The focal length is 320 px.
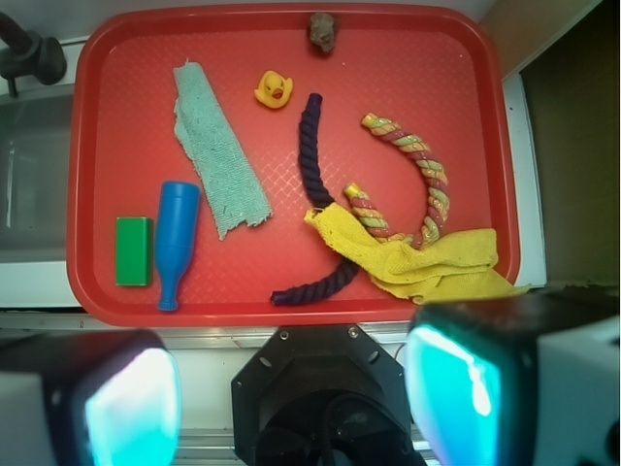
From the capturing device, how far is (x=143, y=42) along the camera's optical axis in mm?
303

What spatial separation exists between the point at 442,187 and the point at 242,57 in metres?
0.228

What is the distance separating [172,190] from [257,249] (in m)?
0.090

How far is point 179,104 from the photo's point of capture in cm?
29.6

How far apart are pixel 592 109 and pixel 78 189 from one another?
1.496 feet

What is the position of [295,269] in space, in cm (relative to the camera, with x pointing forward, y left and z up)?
(29.2, 0.0, -2.9)

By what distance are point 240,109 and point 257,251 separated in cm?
13.6

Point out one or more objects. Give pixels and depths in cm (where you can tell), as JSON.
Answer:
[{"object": "yellow rag", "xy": [427, 262], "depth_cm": 27.7}, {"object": "blue bottle", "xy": [175, 239], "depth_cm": 27.0}, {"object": "teal cloth strip", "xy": [214, 161], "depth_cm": 29.1}, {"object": "striped rope", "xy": [438, 182]}, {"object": "small brown rock", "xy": [324, 30], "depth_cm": 28.6}, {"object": "green block", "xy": [134, 252], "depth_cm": 27.6}]

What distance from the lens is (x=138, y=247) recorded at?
0.276 meters

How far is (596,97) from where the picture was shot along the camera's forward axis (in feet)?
0.779

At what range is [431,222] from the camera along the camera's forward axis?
0.288 meters

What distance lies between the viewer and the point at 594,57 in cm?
22.9

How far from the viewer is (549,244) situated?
30.6cm

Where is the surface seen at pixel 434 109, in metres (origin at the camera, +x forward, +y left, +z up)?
(0.305, -0.136, 0.125)

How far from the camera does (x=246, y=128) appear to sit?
29.9cm
